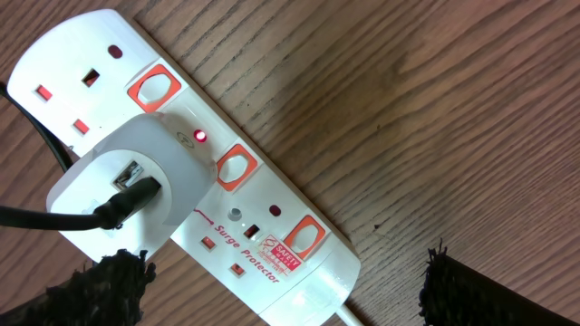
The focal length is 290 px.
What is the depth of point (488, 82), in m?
0.17
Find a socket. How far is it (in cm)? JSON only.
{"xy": [273, 217], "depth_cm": 15.8}
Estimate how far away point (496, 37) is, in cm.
16.2
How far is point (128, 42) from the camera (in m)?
0.14
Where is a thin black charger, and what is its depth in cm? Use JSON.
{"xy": [63, 217], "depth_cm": 8.0}
